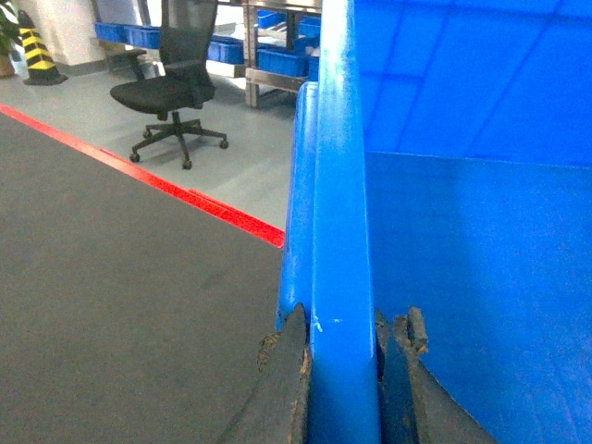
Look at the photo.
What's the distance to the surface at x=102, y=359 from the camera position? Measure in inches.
15.0 inches
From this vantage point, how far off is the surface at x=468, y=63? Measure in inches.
9.8 inches
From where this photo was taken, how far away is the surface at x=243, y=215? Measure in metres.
0.663 metres
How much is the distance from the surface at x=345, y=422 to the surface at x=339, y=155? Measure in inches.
2.9 inches
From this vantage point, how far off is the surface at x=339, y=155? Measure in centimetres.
11.5 centimetres
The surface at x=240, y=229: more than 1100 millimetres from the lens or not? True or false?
false
